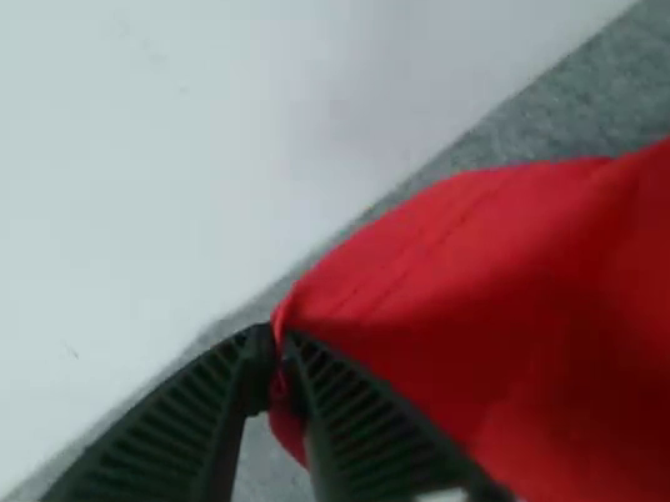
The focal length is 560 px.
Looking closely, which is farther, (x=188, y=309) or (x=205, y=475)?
(x=188, y=309)

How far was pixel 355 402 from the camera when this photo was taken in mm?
103

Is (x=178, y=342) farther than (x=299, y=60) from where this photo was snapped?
Yes

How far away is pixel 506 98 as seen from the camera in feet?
1.179

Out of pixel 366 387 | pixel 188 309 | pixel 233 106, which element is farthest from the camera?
pixel 188 309

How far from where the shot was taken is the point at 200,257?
35.0 cm

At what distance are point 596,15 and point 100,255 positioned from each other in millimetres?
329

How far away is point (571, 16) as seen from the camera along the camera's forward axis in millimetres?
345

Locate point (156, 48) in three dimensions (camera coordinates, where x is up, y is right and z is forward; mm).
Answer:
(99, -87, 270)

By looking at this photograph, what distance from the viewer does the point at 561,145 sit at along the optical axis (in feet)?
1.022

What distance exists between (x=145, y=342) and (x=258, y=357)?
278 millimetres

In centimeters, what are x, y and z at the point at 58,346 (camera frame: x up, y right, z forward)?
(-6.0, -17.3, 34.7)

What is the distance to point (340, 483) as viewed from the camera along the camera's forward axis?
0.085 meters

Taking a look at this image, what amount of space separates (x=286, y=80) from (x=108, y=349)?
0.681 feet

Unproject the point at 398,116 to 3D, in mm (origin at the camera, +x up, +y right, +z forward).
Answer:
(82, 38, 344)

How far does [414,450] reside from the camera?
3.57 inches

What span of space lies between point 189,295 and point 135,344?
50 millimetres

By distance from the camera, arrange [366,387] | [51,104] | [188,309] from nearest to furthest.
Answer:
[366,387], [51,104], [188,309]

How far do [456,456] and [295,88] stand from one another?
10.02 inches

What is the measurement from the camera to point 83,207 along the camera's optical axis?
301 millimetres

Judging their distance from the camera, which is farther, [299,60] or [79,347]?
[79,347]

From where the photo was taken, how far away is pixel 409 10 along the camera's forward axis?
309 millimetres
